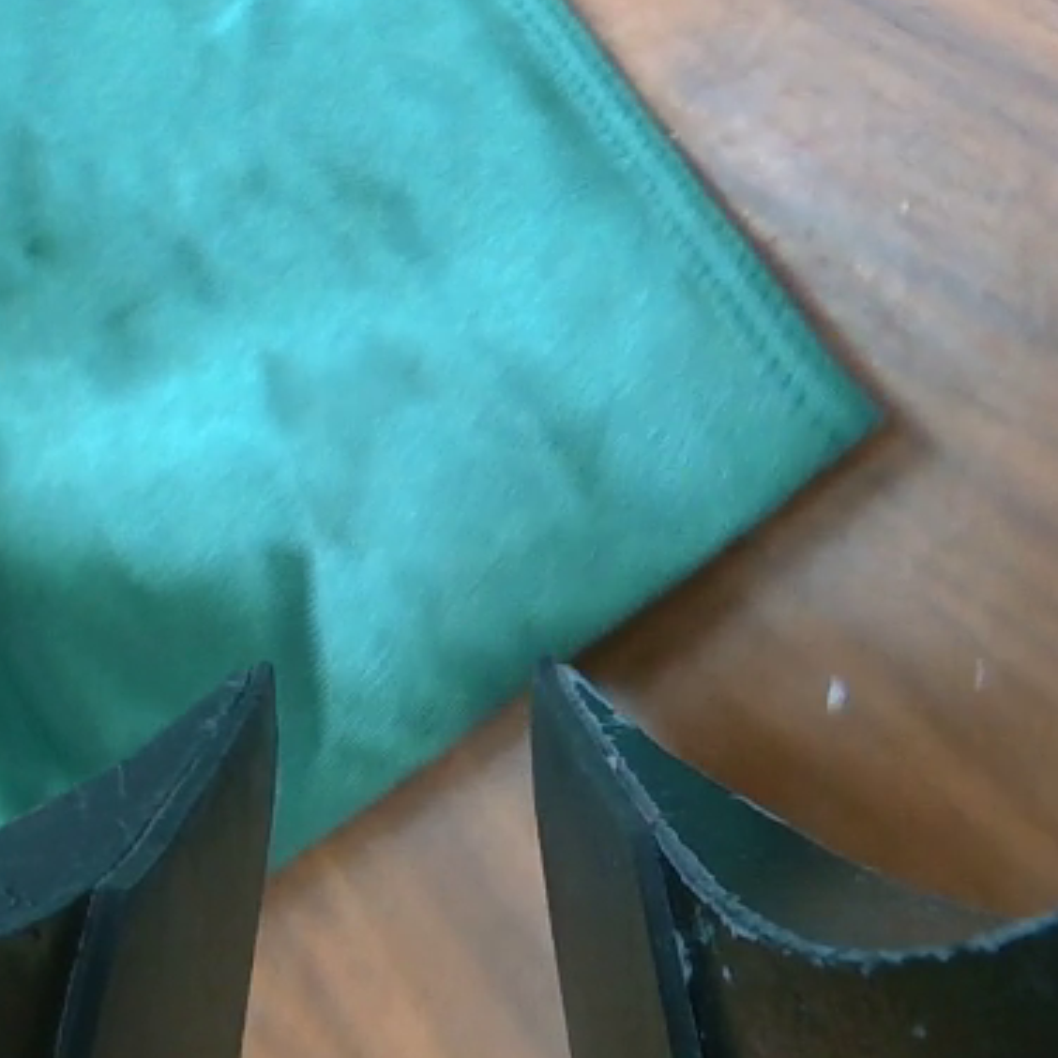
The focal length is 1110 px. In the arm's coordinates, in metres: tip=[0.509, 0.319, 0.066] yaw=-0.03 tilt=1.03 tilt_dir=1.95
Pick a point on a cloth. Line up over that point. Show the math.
Cloth: pixel (240, 288)
Where the gripper would land: (547, 665)
Error right in the picture ~ -0.067 m
Error up in the picture ~ 0.073 m
Picture right, in the arm's axes = (cos(yaw), sin(yaw)) = (cos(-0.03), sin(-0.03)) = (1.000, -0.030)
Picture up, in the arm's axes = (-sin(yaw), cos(yaw)) = (0.030, 1.000)
Move = error right * picture right + error up * picture up = -0.067 * (1.000, -0.030) + 0.073 * (0.030, 1.000) = (-0.065, 0.075) m
Target = tip + move = (0.509, 0.319) + (-0.065, 0.075) = (0.444, 0.394) m
Length of the move = sqrt((-0.065)**2 + 0.075**2) = 0.099 m
Lined up before the move (within 0.02 m)? 0.099 >= 0.02, so no
